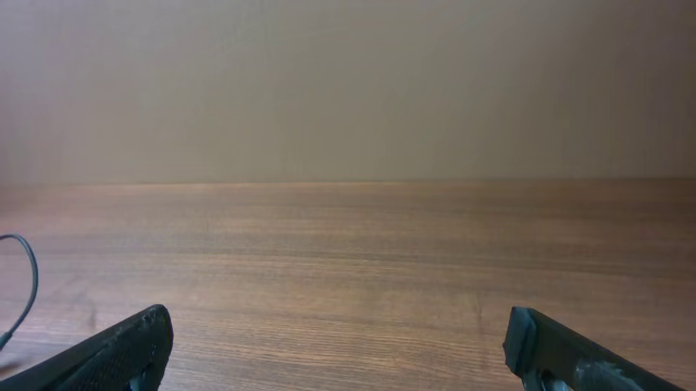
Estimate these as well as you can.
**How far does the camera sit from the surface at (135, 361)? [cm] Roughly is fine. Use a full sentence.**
The distance between the lens and the surface at (135, 361) is 8 centimeters.

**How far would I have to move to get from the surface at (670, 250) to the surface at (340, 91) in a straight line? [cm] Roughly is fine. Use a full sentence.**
The segment joining the surface at (670, 250) and the surface at (340, 91) has a length of 48 centimeters.

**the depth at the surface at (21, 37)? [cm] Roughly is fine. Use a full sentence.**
The picture puts the surface at (21, 37) at a depth of 62 centimeters.

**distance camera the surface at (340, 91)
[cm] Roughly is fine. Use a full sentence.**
The surface at (340, 91) lies at roughly 58 centimeters from the camera.

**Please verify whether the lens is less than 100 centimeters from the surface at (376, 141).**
Yes

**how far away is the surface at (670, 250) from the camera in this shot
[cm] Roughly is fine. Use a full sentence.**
From the viewpoint of this photo, the surface at (670, 250) is 40 centimeters away.

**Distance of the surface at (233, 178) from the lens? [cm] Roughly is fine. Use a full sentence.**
Seen from the camera, the surface at (233, 178) lies at a depth of 68 centimeters.

